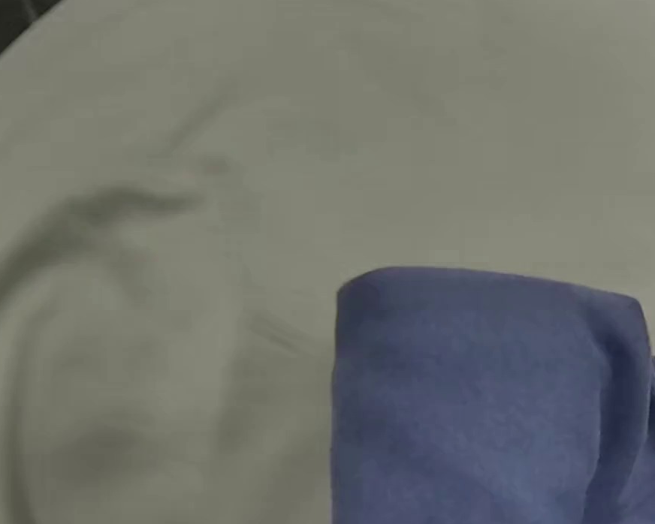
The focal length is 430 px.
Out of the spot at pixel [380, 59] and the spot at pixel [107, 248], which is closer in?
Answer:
the spot at pixel [107, 248]
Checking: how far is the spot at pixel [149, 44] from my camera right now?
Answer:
~25.4 cm
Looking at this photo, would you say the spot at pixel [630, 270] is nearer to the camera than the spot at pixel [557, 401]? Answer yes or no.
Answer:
no
